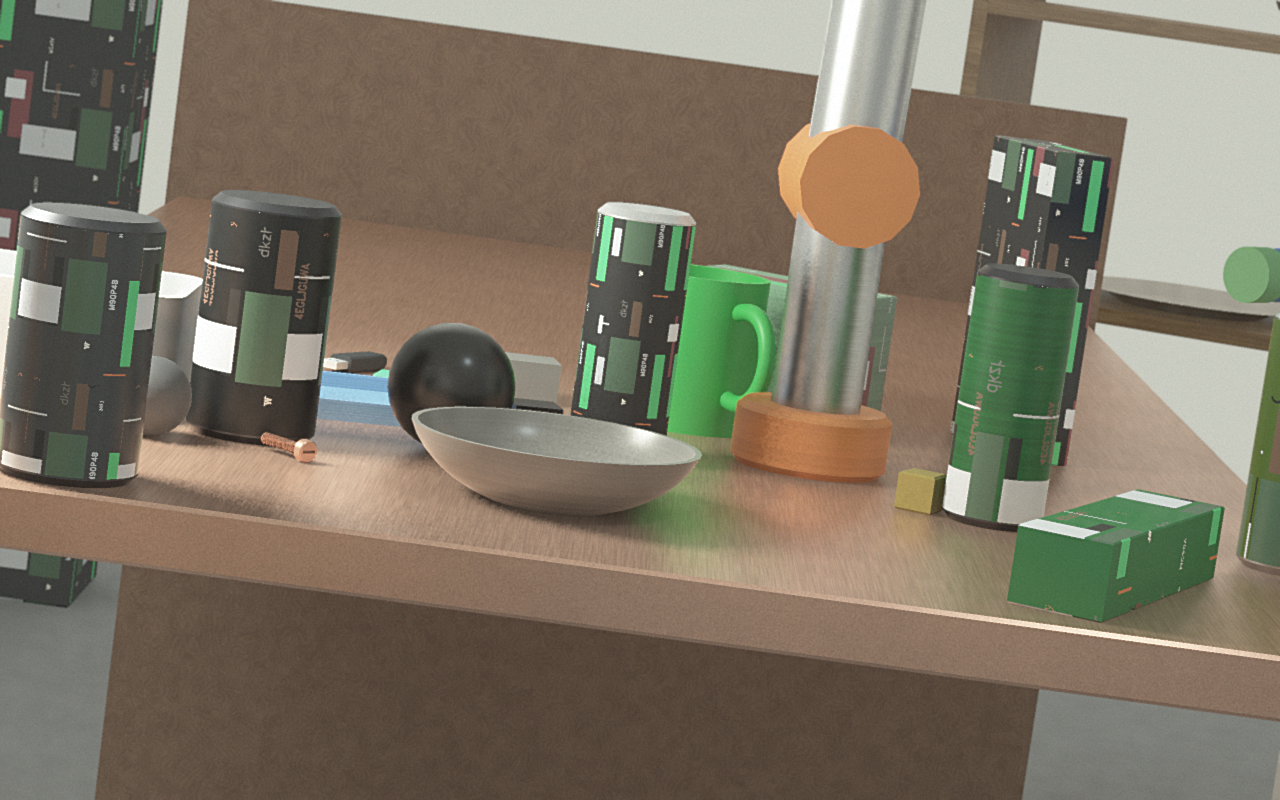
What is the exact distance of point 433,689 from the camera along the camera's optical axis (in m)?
3.023

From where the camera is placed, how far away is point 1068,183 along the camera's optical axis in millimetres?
2055

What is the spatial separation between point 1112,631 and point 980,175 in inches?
55.24

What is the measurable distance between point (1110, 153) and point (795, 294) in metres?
1.093

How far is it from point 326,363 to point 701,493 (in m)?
0.334

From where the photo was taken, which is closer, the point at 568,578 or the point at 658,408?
the point at 568,578

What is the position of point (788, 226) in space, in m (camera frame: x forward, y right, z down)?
(2.964, 0.125, -0.146)

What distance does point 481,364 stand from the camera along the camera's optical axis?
1.804 metres

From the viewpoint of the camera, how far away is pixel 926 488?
6.028 ft

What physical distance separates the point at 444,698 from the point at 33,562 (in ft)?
4.767

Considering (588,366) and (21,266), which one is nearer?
(21,266)

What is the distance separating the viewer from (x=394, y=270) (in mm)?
2631

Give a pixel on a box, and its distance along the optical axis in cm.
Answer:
[1114, 554], 160.1 cm

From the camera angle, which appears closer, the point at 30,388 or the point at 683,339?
the point at 30,388

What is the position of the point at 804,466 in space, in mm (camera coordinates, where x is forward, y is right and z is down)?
(1901, 89, 36)

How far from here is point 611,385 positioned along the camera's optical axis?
1868 mm

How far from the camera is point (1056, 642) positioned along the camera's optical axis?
1581mm

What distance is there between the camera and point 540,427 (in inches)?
70.22
